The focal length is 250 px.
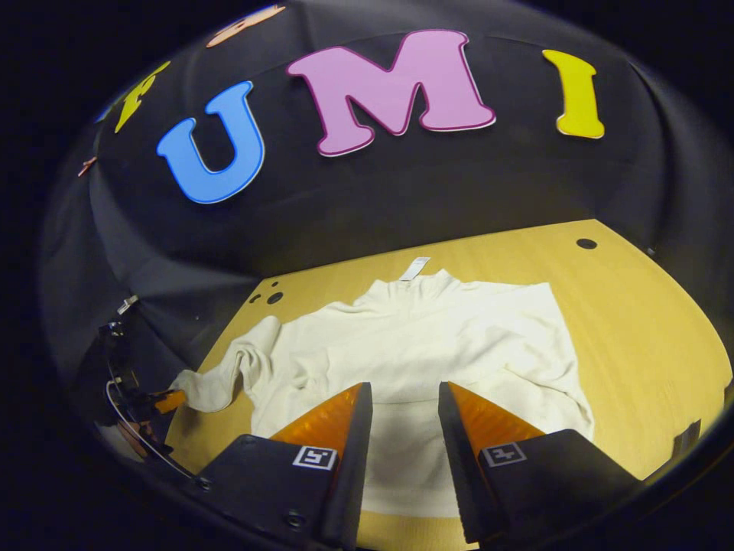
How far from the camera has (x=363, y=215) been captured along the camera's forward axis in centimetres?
59.8

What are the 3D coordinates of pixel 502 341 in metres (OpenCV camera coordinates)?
(0.188, 0.106, 0.295)

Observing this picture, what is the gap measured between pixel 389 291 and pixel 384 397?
283 mm

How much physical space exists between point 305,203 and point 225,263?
1.086 ft

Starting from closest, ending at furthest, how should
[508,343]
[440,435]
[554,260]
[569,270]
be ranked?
[440,435] < [508,343] < [569,270] < [554,260]

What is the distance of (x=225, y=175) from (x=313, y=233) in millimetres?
305

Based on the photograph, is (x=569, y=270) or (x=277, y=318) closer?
(x=569, y=270)

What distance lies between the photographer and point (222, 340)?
598 millimetres

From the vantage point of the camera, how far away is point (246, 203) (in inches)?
21.71

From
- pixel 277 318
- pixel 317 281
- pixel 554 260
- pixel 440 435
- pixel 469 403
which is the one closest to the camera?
pixel 469 403

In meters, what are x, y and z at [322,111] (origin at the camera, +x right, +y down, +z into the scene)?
(-0.103, -0.366, 0.378)

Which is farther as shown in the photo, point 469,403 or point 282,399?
point 282,399

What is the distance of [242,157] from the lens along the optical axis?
0.449 metres

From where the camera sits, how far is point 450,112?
0.361 metres

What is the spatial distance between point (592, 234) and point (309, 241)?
2.671 ft

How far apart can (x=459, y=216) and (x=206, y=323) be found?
2.972 ft

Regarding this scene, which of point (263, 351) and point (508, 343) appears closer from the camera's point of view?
point (508, 343)

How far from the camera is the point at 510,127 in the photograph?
0.363 metres

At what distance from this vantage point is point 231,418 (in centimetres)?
34.2

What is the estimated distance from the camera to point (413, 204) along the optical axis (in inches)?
22.16

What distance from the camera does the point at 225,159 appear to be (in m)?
0.445

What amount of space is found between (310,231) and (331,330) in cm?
31.7

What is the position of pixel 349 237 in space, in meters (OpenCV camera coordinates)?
(-0.050, -0.116, 0.659)
